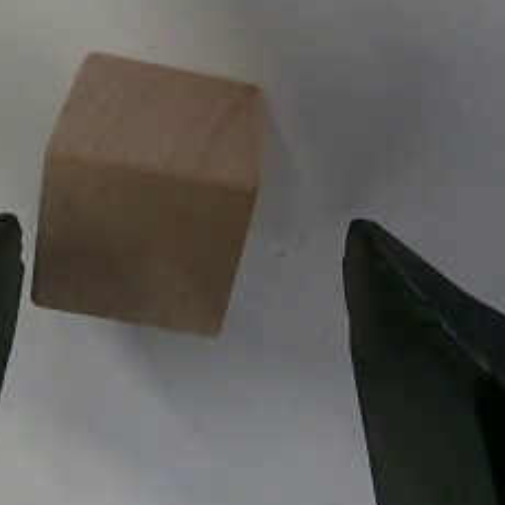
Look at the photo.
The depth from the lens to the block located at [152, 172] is 0.119 m.
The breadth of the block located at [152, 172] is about 0.030 m.
